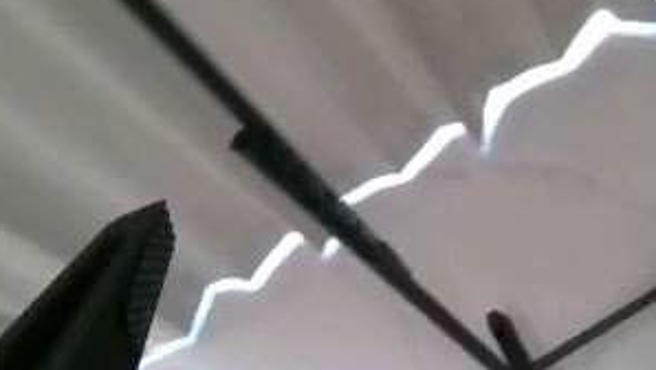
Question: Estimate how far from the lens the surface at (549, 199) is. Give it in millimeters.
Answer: Approximately 1310 mm.

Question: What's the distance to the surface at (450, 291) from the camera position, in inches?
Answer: It's about 52.0 in away.

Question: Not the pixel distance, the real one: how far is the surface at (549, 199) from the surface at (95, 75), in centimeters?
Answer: Somewhere around 82.4 cm.

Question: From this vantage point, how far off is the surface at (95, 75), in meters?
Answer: About 1.237 m from the camera.

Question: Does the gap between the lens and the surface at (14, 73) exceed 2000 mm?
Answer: no

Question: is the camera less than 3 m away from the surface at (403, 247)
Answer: yes

